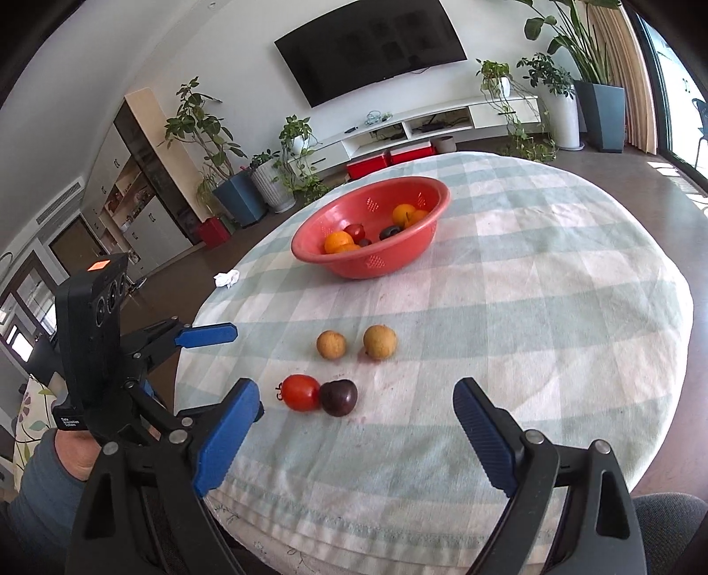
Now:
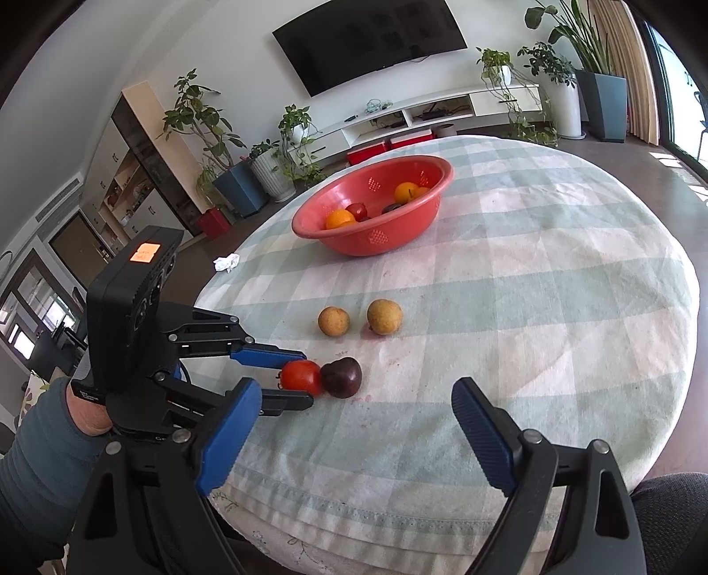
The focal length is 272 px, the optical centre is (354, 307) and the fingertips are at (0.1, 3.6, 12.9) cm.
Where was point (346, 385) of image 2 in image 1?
[342, 404]
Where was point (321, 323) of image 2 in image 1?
[319, 346]
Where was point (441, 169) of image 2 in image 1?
[438, 192]
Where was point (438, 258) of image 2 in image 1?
[433, 283]
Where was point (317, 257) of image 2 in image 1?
[316, 277]
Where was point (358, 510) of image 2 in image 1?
[353, 524]
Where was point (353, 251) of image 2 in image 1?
[350, 274]
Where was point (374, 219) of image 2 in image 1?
[371, 246]
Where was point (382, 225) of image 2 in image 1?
[379, 252]
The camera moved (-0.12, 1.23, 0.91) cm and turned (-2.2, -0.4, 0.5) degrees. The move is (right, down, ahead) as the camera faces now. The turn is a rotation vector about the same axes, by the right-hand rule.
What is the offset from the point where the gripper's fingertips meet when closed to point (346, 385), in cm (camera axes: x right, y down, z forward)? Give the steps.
In image 1: (342, 404)
Lens distortion: too large to triangulate
Depth: about 17.7 cm
Right of the camera = (x - centre x) * depth / focal length = (346 - 354) * 17.7 / 272 = -0.5 cm
Down from the camera = (y - centre y) * depth / focal length = (385 - 307) * 17.7 / 272 = 5.1 cm
Offset = (right, down, depth) - fingertips = (-0.5, 5.1, 17.7) - (0.1, 3.6, 12.9) = (-0.6, 1.5, 4.8) cm
Would closing now pinch that exact spot? no
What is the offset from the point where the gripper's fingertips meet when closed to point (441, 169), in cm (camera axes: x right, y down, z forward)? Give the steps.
In image 1: (438, 192)
Lens distortion: too large to triangulate
Depth: about 26.0 cm
Right of the camera: about 9.6 cm
Down from the camera: about -15.2 cm
Offset = (right, down, depth) - fingertips = (9.6, -15.2, 26.0) - (0.1, 3.6, 12.9) = (9.5, -18.8, 13.1) cm
Would closing now pinch that exact spot? no
